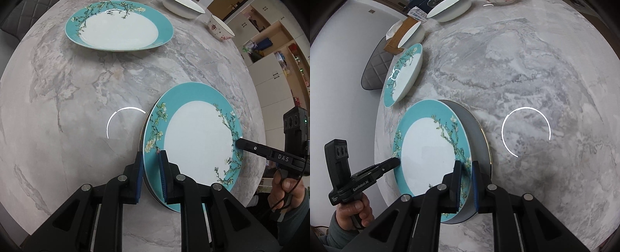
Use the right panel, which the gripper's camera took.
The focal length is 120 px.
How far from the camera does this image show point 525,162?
120mm

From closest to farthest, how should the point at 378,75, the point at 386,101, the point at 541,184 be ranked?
the point at 541,184
the point at 386,101
the point at 378,75

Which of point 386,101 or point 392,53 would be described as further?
point 392,53

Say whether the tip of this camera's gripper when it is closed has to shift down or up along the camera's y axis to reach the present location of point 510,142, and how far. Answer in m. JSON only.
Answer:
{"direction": "up", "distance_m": 0.026}

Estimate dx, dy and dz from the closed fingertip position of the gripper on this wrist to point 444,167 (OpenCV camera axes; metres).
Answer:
(-0.031, 0.011, 0.030)

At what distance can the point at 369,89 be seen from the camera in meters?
0.63

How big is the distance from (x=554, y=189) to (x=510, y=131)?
0.09 meters

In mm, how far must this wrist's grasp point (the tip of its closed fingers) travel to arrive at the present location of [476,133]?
39

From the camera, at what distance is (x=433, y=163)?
173mm

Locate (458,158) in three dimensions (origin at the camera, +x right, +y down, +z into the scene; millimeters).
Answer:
(-9, 29, 142)

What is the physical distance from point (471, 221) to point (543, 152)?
13.9 centimetres

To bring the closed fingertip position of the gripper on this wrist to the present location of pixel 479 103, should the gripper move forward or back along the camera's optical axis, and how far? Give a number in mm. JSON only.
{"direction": "forward", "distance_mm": 31}

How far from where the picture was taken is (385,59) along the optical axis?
24.78 inches

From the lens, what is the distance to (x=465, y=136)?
0.431ft

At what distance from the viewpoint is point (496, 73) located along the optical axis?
15.0 cm

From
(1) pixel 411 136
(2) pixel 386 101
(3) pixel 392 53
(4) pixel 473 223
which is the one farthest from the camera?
(3) pixel 392 53

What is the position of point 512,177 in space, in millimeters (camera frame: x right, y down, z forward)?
(55, 52, 126)

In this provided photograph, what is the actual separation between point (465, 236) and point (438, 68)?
0.33 m

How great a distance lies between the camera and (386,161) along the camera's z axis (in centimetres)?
19.9

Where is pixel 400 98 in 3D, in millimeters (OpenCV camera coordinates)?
(-166, -90, 264)

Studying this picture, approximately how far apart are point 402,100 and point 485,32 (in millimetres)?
269

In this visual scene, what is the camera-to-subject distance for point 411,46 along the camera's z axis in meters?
0.27

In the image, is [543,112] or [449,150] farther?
[449,150]

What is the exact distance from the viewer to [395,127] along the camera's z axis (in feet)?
0.97

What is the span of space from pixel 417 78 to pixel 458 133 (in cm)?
21.6

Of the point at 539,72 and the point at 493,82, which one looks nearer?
the point at 539,72

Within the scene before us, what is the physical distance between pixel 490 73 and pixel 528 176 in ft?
0.48
